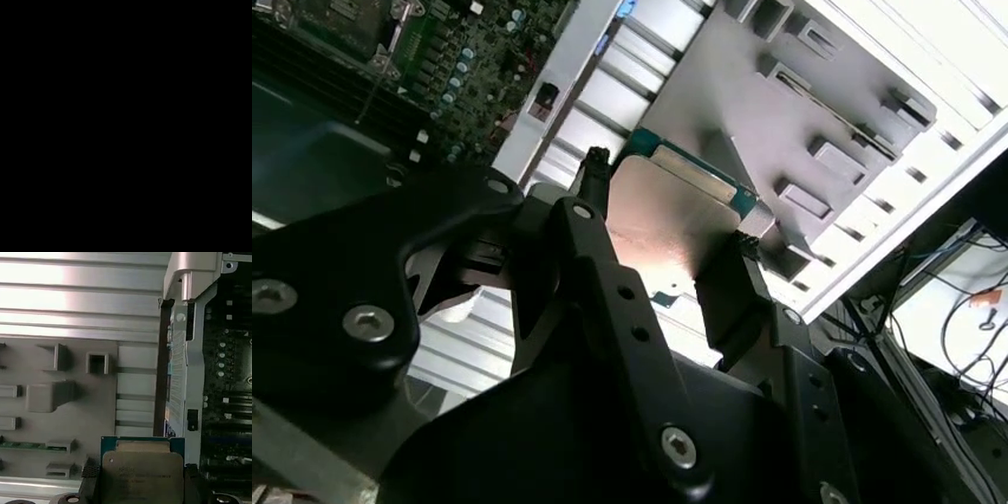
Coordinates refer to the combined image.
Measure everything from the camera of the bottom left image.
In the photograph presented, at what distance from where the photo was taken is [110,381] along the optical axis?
43.1 centimetres

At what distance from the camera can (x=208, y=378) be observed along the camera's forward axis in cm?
41.1

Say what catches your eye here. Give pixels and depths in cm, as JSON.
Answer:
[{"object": "grey fixture plate", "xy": [42, 405], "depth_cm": 29.2}, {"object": "case", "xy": [191, 266], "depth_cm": 26.2}, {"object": "cpu", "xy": [143, 491], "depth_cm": 15.2}]

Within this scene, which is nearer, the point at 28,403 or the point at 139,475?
the point at 139,475

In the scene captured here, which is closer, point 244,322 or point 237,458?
point 237,458

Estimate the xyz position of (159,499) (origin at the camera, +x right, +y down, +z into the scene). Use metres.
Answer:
(0.017, 0.063, 0.152)

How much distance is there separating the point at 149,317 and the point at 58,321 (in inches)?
5.47

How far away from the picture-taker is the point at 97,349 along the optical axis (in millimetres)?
431

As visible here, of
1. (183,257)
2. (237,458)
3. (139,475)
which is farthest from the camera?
(237,458)

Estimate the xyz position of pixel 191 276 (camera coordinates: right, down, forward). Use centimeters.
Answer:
(6.1, -9.4, 26.4)

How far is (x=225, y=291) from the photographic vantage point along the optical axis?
38.4cm

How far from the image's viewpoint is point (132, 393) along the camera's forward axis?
0.437 meters

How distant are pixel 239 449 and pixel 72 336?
28.2cm

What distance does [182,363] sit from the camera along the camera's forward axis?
0.286 m

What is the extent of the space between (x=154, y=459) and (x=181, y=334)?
0.577 ft

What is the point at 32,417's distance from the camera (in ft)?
1.424

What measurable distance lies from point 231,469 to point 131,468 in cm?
30.6

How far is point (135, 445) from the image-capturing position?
0.159 metres
